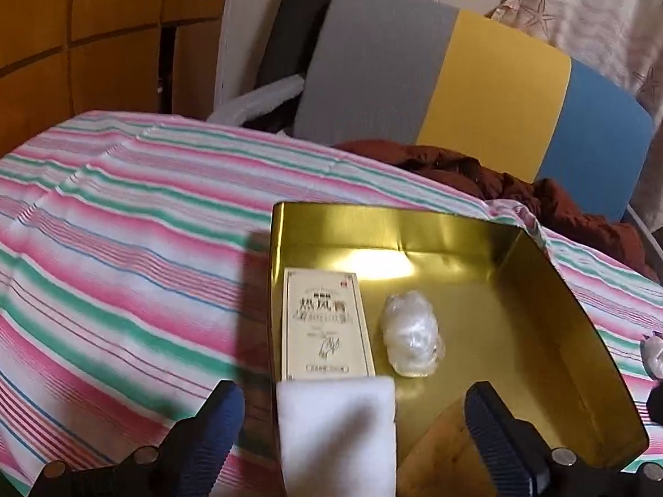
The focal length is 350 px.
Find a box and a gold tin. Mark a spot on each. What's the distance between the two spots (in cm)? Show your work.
Box: pixel (325, 326), depth ≈ 20.2 cm
Gold tin: pixel (577, 311), depth ≈ 27.6 cm
Offset in the image plane ≈ 22.5 cm
Depth offset = 27.6 − 20.2 = 7.4 cm
Total distance = √(offset in the image plane² + depth offset²) = √(22.5² + 7.4²) = 23.7 cm
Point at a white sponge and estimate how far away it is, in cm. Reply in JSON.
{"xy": [339, 465], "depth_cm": 14.5}
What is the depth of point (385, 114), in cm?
92.0
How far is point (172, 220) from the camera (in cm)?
32.5
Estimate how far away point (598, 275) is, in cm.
44.8
